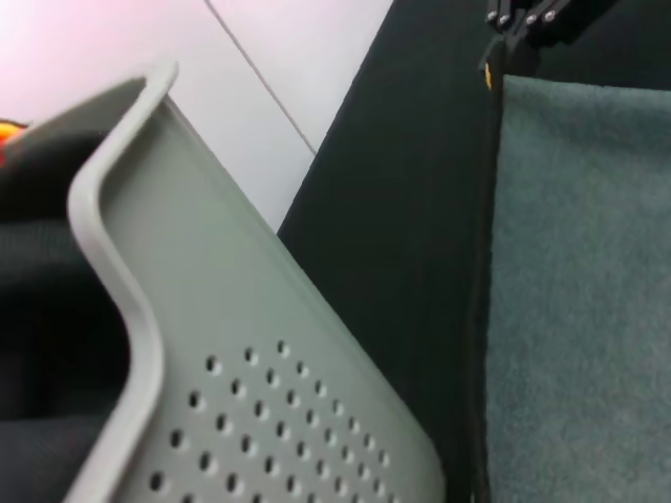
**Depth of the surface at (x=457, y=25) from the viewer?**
It's roughly 64.7 cm from the lens.

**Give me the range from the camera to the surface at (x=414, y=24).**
Close to 70.6 cm.

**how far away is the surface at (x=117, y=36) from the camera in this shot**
The depth is 44.9 cm.

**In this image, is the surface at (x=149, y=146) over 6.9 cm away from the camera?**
yes

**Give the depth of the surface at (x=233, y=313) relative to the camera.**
About 17.9 cm.

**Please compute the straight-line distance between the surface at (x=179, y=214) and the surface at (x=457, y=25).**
Around 55.2 cm, point to point.

